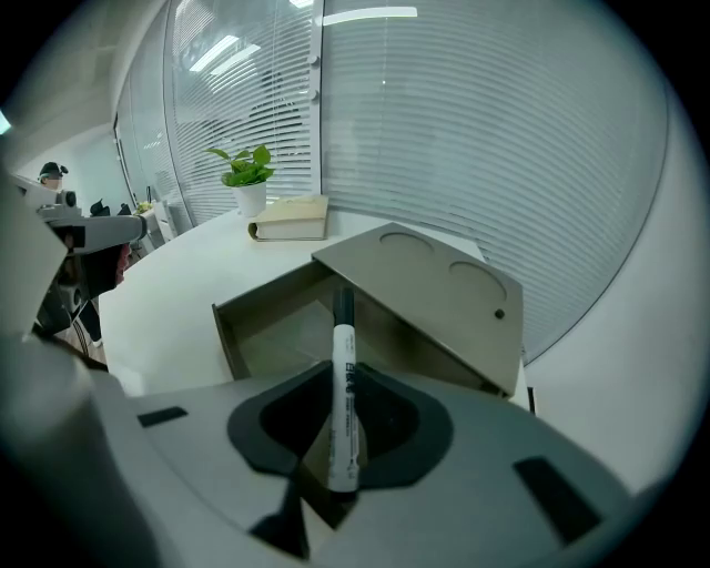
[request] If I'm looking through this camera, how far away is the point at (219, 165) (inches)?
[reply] Approximately 20.7 inches.
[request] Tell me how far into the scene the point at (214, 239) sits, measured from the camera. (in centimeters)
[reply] 33.3 centimeters from the camera.
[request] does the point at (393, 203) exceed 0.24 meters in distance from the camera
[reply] yep
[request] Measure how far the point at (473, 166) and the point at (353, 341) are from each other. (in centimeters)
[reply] I'd say 45.6 centimeters.
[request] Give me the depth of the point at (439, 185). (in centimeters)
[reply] Depth: 35.1 centimeters.
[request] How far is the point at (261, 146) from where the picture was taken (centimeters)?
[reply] The depth is 34.3 centimeters.
